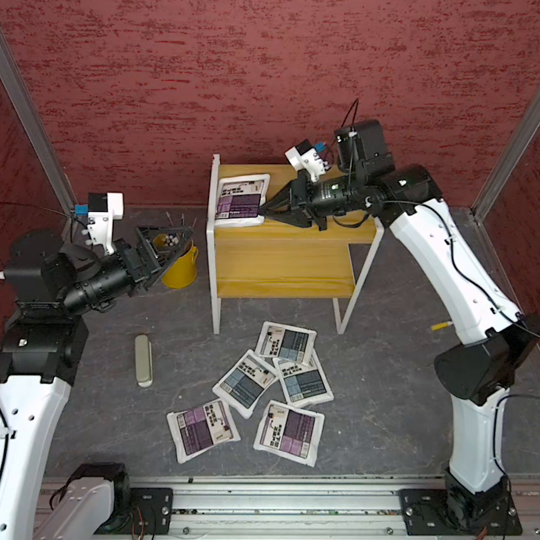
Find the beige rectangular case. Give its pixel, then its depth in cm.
(144, 352), 91.2 cm
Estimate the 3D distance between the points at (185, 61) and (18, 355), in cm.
70.5
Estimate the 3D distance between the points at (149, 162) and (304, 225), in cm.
62.1
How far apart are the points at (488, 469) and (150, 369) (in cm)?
63.5
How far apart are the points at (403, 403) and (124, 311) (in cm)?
65.4
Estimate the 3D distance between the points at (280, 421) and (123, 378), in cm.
34.4
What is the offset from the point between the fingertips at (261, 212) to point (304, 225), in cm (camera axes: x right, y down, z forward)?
6.9, 2.3, -3.6
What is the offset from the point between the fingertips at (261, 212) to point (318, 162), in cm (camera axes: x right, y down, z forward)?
9.5, -8.2, -1.9
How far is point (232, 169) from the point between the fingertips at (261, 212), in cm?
16.4
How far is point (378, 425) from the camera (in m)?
0.856
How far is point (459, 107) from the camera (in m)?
1.020
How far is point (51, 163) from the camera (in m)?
1.119
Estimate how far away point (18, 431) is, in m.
0.426
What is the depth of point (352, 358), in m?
0.945
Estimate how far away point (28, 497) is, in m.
0.412
